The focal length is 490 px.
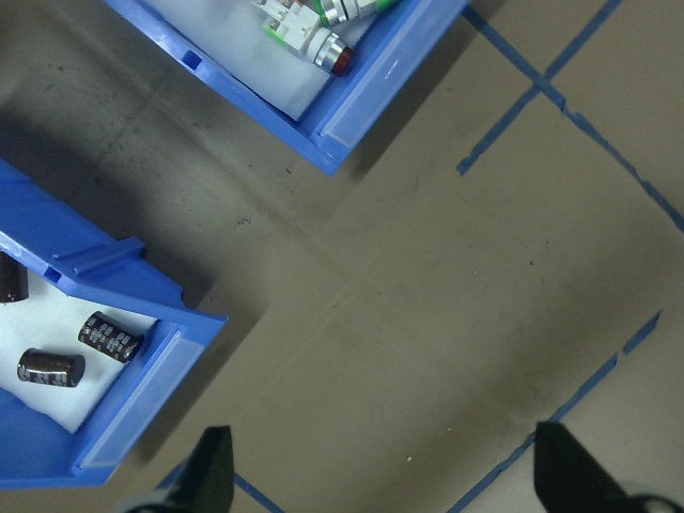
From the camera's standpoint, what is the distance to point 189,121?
44.4 cm

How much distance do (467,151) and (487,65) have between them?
0.245ft

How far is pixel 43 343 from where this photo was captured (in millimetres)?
453

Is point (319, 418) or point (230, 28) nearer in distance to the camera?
point (230, 28)

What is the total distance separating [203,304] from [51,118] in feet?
0.707

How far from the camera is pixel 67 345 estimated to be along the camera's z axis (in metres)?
0.453

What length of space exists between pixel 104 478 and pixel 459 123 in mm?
455

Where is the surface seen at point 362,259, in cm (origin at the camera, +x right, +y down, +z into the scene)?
(1.5, 0.3, 46.4)

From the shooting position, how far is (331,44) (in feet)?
1.263

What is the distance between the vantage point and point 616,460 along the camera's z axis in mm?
499

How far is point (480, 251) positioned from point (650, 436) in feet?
0.854

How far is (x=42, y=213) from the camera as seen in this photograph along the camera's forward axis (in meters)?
0.403

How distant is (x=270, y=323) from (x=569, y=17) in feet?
1.253

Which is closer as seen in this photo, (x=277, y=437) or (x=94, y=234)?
(x=94, y=234)

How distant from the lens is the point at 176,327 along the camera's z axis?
1.349 ft

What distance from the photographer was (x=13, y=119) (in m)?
0.444

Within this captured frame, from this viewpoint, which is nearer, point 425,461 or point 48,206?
point 48,206

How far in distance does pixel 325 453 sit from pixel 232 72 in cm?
37.2

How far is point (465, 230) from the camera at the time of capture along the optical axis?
45.8 cm

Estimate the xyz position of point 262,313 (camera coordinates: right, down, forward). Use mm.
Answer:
(-81, 56, 475)

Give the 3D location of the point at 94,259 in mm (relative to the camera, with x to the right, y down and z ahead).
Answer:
(-191, 3, 374)
